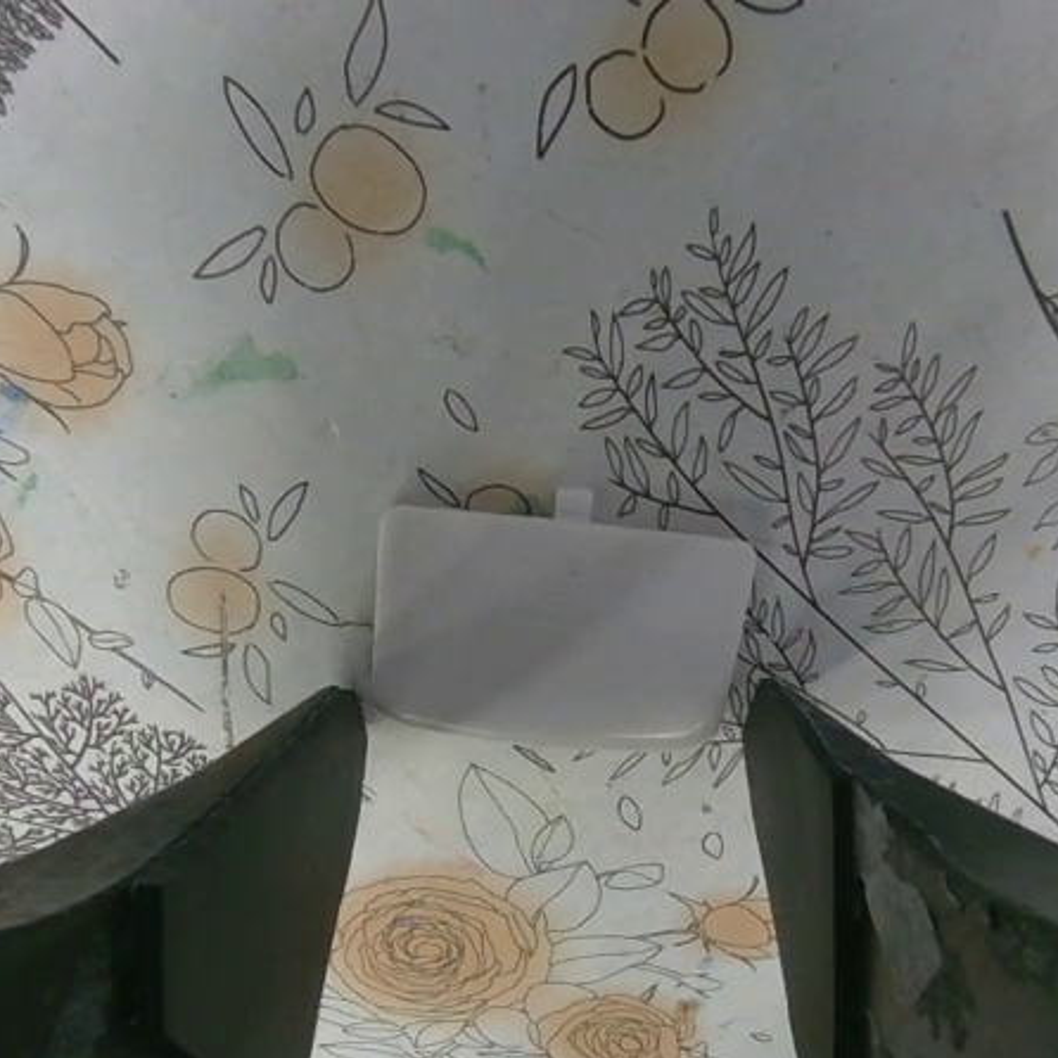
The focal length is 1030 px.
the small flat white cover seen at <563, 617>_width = 1.9in
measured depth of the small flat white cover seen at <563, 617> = 5.3in
